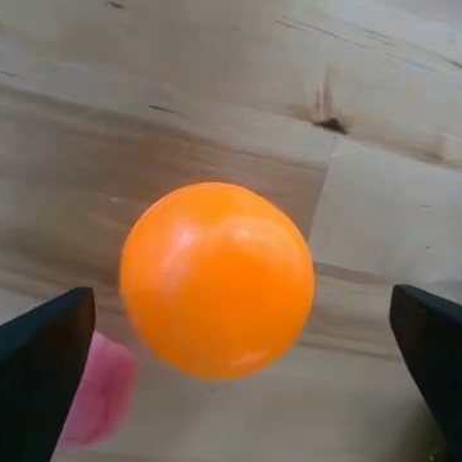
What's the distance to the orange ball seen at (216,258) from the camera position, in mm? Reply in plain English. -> From where the picture was taken, the orange ball seen at (216,258) is about 98 mm away.
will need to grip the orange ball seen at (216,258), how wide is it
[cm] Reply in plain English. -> The orange ball seen at (216,258) measures 5 cm across.
